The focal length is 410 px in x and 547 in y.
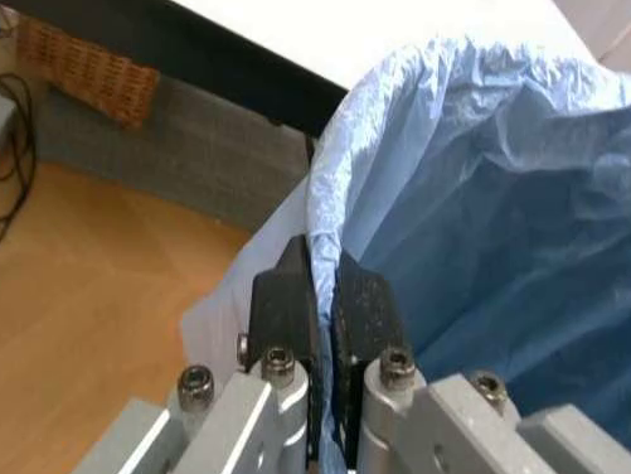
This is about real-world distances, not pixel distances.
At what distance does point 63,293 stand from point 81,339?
0.290 feet

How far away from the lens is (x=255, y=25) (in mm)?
220

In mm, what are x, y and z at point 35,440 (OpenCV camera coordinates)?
(-498, 271, 665)

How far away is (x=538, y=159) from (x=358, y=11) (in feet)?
0.391

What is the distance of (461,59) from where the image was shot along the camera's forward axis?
0.495ft

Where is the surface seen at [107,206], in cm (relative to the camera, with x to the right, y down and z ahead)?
(-51.1, -5.7, 95.6)

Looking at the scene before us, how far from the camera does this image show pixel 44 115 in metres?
0.859

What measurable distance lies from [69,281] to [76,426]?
240mm

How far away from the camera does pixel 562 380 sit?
8.87 inches

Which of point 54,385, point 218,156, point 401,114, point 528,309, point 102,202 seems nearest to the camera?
point 401,114

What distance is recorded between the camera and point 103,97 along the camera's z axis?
3.008ft

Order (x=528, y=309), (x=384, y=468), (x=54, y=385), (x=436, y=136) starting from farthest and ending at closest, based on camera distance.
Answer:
1. (x=54, y=385)
2. (x=528, y=309)
3. (x=436, y=136)
4. (x=384, y=468)

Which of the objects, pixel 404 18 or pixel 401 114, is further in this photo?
pixel 404 18

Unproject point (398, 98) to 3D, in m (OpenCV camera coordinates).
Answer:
(0.027, -0.033, 0.137)

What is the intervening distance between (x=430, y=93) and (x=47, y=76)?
3.246 feet

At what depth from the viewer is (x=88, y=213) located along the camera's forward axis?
919mm

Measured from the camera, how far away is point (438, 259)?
212 mm

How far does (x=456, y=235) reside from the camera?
8.03 inches

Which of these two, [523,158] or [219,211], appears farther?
[219,211]

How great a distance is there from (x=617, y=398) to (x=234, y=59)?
238 millimetres

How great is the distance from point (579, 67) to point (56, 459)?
32.69 inches

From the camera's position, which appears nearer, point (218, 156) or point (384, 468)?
point (384, 468)

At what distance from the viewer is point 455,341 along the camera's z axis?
238mm
